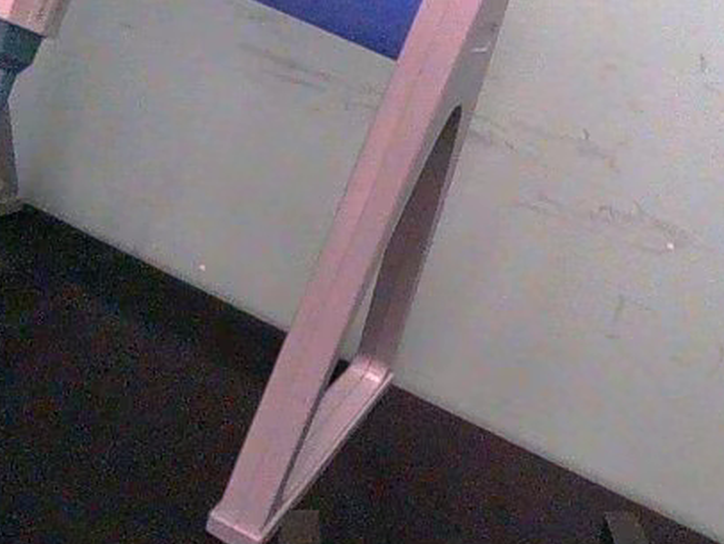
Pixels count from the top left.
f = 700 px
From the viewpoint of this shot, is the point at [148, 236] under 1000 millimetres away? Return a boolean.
True

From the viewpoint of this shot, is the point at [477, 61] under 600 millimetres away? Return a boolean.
True

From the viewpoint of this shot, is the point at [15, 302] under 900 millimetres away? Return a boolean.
True

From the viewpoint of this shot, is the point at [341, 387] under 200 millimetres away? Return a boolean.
False

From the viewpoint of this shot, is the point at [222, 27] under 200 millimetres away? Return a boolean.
False

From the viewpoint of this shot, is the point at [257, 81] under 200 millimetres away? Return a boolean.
False

